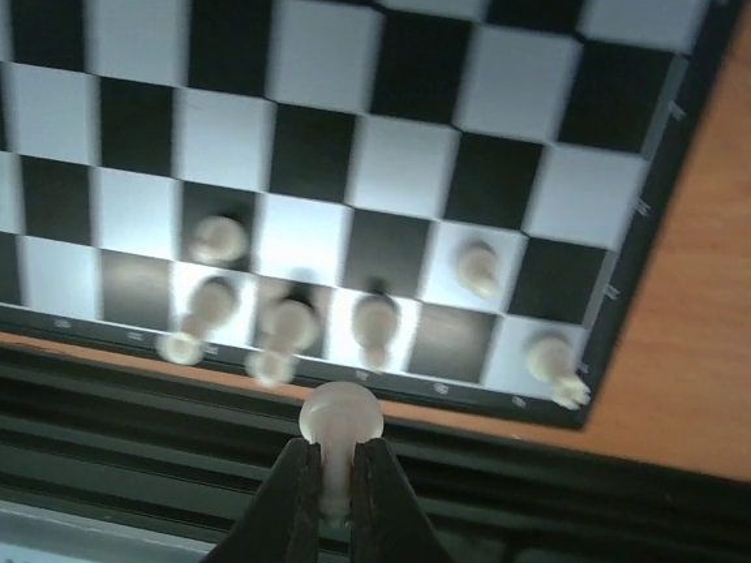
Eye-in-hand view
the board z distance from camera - 172mm.
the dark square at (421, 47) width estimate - 27mm.
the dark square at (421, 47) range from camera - 162mm.
